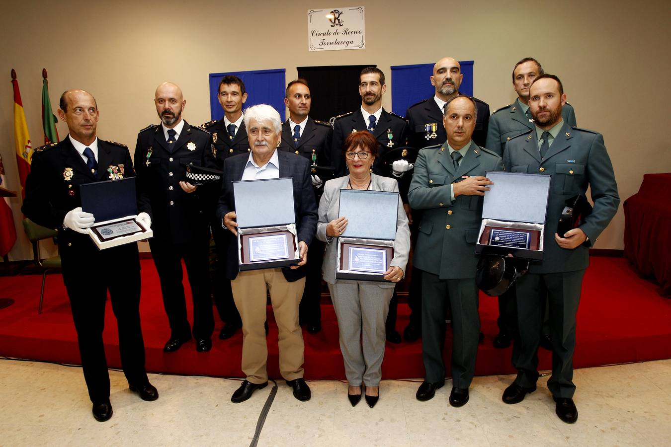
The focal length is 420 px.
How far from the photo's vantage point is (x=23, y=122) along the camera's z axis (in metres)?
5.32

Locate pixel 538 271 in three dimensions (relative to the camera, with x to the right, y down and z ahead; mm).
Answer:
(1141, 270, 2350)

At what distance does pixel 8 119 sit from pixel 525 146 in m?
6.31

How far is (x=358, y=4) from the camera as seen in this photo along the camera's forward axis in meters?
5.30

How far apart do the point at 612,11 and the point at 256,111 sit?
503 cm

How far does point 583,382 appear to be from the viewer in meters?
2.81

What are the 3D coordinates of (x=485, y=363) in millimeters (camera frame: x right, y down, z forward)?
(1047, 978, 2912)

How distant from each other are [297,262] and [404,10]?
4.29 metres

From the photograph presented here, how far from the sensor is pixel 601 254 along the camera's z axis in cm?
545

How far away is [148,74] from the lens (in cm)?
558

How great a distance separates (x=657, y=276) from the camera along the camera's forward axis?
160 inches

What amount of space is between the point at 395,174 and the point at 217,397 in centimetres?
190

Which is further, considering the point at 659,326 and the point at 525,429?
the point at 659,326

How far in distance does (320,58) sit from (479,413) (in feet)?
14.8

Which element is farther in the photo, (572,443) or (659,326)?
(659,326)

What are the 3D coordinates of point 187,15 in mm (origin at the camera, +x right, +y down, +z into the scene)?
(-1924, -2704, 5422)

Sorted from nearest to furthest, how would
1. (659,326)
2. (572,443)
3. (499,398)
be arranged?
(572,443)
(499,398)
(659,326)

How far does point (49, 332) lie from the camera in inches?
131

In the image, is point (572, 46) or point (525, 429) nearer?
point (525, 429)

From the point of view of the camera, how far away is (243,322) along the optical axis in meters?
2.54

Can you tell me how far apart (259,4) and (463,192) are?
4.40m

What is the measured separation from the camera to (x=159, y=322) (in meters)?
3.47

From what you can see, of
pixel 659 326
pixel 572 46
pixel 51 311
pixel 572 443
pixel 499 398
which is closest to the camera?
pixel 572 443
